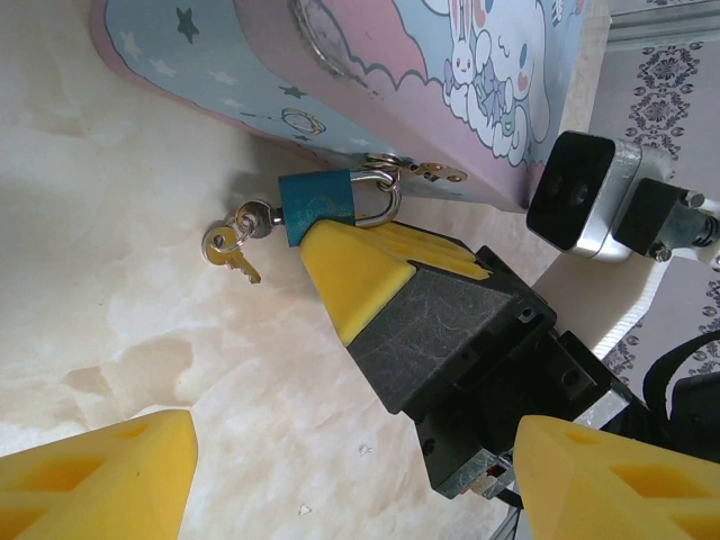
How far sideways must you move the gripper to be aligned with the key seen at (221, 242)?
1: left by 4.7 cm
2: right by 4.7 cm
1
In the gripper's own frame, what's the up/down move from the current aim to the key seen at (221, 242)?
up by 1.4 cm
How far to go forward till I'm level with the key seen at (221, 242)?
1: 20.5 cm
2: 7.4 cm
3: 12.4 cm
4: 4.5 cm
2
